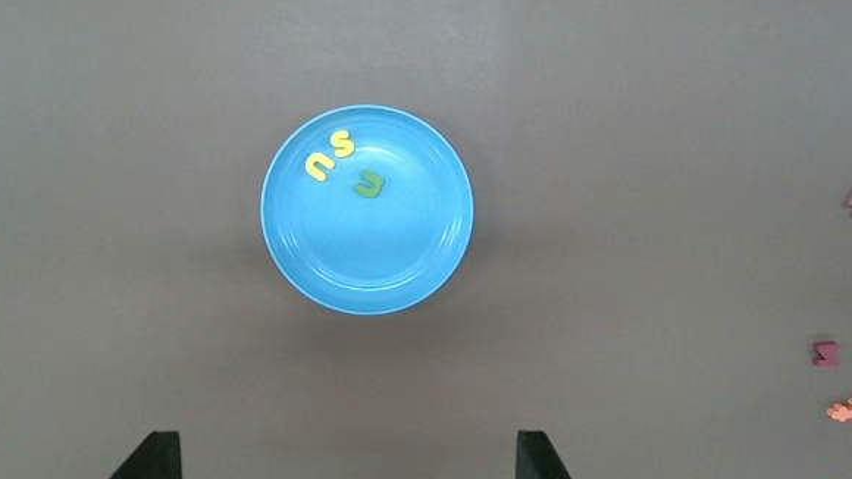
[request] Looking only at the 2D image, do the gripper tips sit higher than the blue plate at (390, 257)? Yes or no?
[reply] No.
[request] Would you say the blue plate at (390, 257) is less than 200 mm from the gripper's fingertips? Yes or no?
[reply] No.
